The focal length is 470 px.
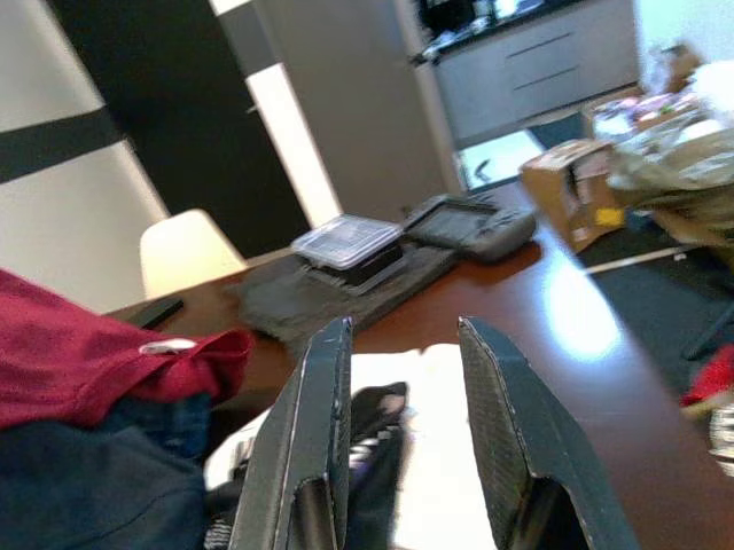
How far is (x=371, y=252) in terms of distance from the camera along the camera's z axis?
552 millimetres

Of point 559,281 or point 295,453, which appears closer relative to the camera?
point 295,453

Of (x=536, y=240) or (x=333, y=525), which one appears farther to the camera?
(x=536, y=240)

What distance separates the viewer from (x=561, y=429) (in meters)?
0.075

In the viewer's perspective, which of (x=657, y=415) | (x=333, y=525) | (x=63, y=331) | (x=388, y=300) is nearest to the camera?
(x=333, y=525)

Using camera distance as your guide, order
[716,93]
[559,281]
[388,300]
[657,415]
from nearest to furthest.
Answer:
[657,415] → [559,281] → [388,300] → [716,93]

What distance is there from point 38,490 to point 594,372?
1.210 ft

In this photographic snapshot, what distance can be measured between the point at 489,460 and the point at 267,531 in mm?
44

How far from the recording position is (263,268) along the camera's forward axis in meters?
0.745

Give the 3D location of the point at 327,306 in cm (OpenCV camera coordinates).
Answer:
(-4.4, 3.9, 56.9)

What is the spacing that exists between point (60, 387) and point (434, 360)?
0.279 metres

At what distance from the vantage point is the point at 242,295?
0.675 meters

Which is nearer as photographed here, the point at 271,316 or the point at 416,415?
the point at 416,415

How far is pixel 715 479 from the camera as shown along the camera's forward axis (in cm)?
25.1

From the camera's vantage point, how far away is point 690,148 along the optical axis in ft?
4.464

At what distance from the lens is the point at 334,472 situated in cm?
7.1

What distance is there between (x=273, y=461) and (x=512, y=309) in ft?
1.359

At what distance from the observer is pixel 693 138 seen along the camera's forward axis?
54.06 inches

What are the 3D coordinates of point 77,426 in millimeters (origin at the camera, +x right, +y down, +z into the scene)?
(-193, 103, 316)

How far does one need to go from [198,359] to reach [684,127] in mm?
1679

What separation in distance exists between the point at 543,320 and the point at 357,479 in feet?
0.795

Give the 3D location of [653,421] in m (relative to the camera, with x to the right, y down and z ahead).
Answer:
(0.184, 0.093, 0.294)

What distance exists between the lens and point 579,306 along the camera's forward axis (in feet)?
1.375
